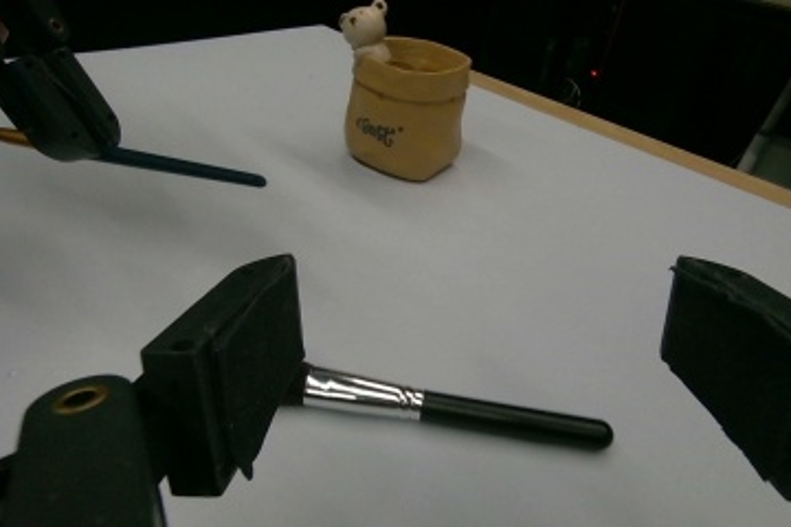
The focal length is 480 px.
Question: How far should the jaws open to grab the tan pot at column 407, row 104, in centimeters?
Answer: 7.6 cm

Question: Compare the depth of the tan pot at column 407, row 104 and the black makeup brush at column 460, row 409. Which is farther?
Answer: The tan pot

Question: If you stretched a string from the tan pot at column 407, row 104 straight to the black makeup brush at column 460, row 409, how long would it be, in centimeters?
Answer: 19.8 cm

